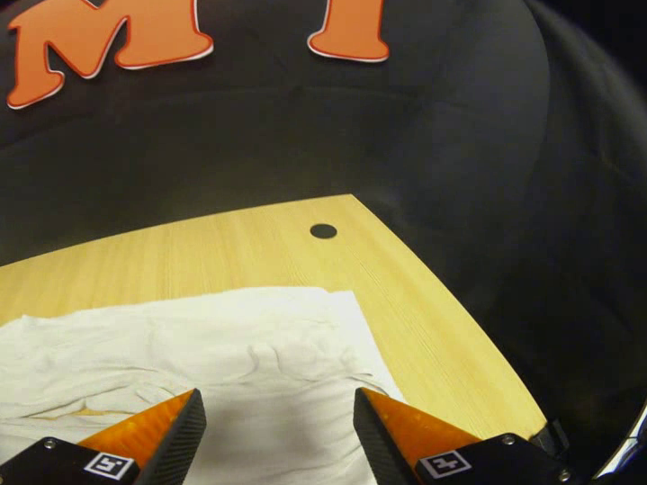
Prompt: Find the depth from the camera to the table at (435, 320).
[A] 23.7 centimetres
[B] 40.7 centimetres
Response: B

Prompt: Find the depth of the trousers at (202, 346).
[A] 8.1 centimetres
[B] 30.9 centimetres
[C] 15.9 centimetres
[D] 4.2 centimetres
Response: B

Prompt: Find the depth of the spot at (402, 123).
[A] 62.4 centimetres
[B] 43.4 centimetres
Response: A

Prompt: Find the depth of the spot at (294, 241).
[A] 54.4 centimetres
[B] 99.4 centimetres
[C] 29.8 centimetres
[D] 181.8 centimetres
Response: A

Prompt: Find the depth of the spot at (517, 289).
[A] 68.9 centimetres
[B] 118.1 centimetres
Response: A

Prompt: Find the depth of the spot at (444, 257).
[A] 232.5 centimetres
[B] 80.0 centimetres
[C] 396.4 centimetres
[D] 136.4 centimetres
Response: B

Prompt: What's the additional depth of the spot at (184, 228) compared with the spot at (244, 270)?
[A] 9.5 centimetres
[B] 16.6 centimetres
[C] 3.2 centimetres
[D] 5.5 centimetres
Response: A

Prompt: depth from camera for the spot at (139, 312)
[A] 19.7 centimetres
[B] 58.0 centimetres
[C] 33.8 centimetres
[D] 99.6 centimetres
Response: C

